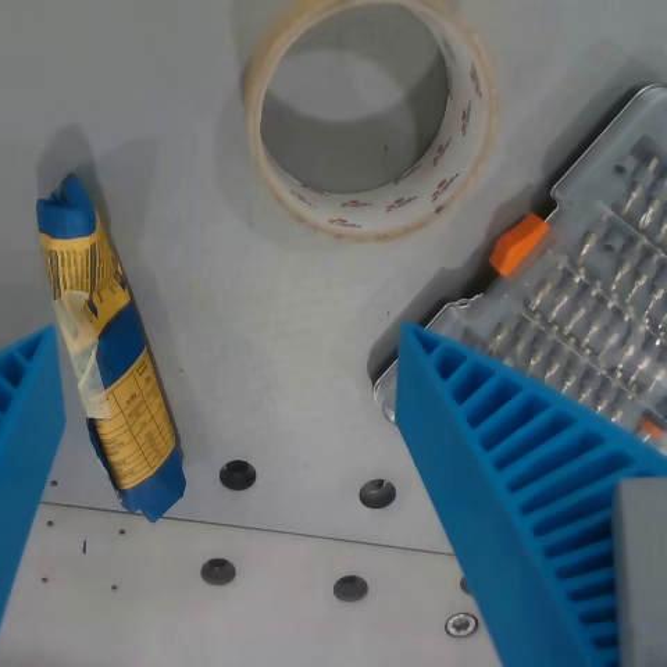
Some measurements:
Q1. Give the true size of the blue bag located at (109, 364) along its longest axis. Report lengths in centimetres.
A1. Roughly 15.2 centimetres.

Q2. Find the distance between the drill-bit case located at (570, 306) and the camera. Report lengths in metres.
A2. Roughly 0.356 metres.

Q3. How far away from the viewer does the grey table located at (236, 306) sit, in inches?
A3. Roughly 14.7 inches.

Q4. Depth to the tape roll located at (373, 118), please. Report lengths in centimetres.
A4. Roughly 33.9 centimetres.

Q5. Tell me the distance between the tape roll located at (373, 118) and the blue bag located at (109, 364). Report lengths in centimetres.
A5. Roughly 14.7 centimetres.

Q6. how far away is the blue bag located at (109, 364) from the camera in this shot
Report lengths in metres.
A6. Roughly 0.349 metres.

